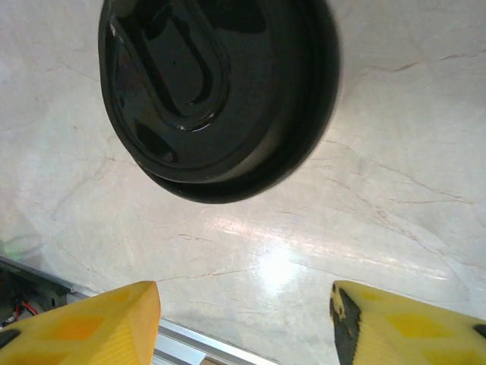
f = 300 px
Could you estimate how far the black lid is from the camera? Give it in inches. Just the number.
3.4
alignment move for the black lid? Give it in inches. Just the number. Count left and down as positive.
0.3, -2.3
